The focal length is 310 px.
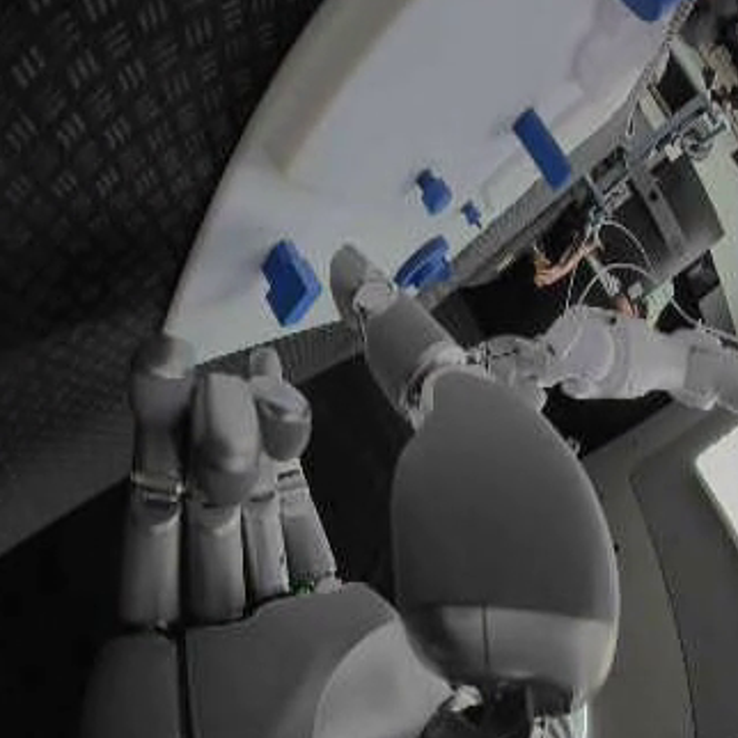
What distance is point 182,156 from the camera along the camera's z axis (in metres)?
0.071

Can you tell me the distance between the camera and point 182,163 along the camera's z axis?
2.87 inches

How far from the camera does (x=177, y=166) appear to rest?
72mm

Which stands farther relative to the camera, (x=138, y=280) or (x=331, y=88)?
(x=138, y=280)

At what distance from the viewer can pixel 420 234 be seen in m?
0.250

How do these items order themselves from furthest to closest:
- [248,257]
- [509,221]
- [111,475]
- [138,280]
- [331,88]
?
[509,221], [111,475], [248,257], [138,280], [331,88]

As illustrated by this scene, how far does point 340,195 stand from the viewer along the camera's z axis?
0.347 feet

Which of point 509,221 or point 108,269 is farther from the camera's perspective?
point 509,221

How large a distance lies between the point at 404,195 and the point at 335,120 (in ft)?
0.240

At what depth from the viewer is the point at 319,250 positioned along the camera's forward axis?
159 mm

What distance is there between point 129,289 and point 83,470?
13.6 cm

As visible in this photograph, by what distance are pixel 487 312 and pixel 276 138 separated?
329.9cm

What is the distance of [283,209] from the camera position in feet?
0.369

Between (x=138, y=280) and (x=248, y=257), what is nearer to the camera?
(x=138, y=280)

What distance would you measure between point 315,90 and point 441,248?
0.231 metres

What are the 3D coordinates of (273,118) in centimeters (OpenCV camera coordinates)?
(-2.5, -5.7, 7.5)

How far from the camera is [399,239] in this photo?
0.227 m

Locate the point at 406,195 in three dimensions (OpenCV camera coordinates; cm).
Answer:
(1.9, -6.8, 14.4)

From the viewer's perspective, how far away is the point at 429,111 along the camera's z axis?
0.315 feet

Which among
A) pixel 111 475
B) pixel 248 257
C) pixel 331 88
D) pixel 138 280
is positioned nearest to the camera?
pixel 331 88

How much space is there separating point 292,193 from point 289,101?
0.124ft

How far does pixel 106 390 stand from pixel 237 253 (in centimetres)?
8.7

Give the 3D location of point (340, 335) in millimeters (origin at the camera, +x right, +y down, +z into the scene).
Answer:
(-34, -33, 374)
